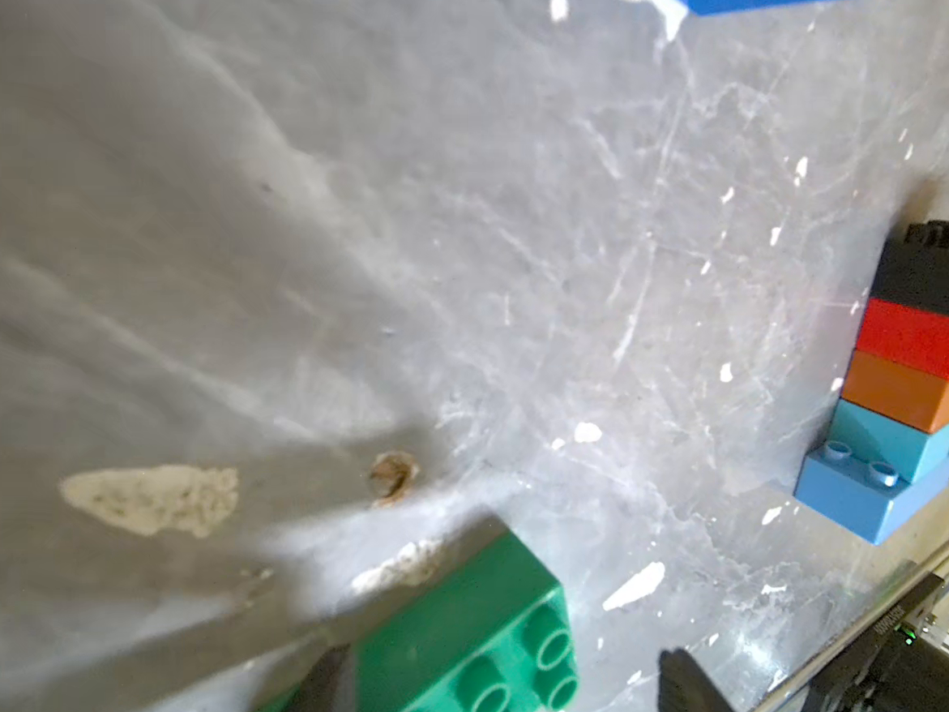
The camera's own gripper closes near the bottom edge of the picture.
tool tip to the long green brick at (456,684): 0.6in.
